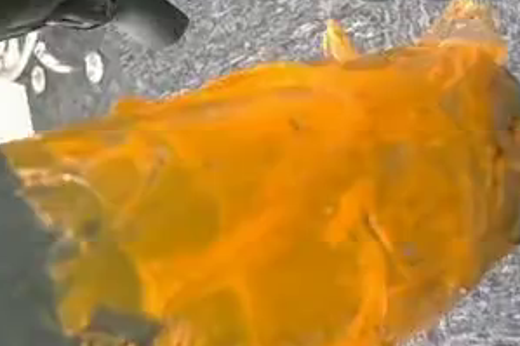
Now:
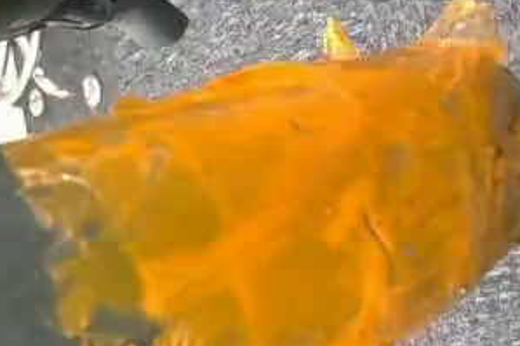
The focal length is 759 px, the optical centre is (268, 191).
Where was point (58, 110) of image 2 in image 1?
[60, 85]
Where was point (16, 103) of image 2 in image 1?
[18, 79]
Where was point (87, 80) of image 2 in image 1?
[90, 56]
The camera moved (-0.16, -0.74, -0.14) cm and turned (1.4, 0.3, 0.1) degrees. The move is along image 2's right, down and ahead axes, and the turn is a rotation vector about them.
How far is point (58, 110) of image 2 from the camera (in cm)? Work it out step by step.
Same point in image 1: (60, 85)
Lens distortion: small
With the camera's turn undone = (60, 85) rotated by (-1.4, -0.3, -0.1) degrees = (56, 104)
Parallax in y = 104 - 110 = -6 px, too small to triangulate
Estimated depth ≈ 118.5 cm
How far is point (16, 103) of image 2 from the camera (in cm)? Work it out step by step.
Same point in image 1: (18, 79)
Lens distortion: small
With the camera's turn undone = (18, 79) rotated by (-1.4, -0.3, -0.1) degrees = (14, 98)
Parallax in y = 98 - 103 = -5 px, too small to triangulate
Estimated depth ≈ 125.5 cm
